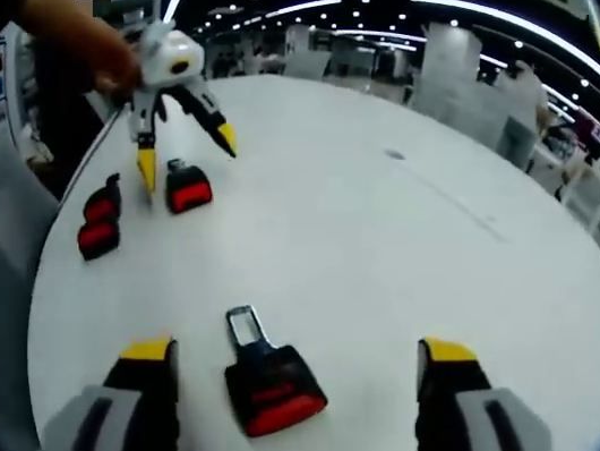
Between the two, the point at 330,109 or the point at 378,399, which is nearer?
the point at 378,399

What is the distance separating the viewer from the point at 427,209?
294mm

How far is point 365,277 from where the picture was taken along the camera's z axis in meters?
0.201

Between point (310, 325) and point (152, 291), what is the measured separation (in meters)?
0.135

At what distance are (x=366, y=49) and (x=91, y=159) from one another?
606.3 centimetres

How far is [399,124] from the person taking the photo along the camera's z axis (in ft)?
2.078

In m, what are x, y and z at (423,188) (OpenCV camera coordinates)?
(0.194, -0.059, 0.336)

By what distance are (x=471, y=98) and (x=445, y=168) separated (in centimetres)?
359.8

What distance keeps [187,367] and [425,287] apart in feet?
0.682

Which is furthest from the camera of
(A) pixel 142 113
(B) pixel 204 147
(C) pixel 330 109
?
(C) pixel 330 109

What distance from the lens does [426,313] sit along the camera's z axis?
0.174m

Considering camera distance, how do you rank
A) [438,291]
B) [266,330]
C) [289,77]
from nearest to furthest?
[266,330]
[438,291]
[289,77]

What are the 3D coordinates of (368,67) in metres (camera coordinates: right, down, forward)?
(1.672, -3.792, 4.646)

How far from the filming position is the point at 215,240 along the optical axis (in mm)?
222

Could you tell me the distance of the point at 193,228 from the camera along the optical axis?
0.766 ft

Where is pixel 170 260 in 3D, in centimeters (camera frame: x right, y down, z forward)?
(-12.1, 3.1, 19.8)

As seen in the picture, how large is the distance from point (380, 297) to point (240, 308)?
0.113m

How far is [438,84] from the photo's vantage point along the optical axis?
2.754 m

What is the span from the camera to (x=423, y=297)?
18.6 centimetres

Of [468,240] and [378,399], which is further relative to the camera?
[468,240]

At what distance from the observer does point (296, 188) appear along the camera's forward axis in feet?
0.990

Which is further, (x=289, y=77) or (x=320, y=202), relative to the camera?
(x=289, y=77)

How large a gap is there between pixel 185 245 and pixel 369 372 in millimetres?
196
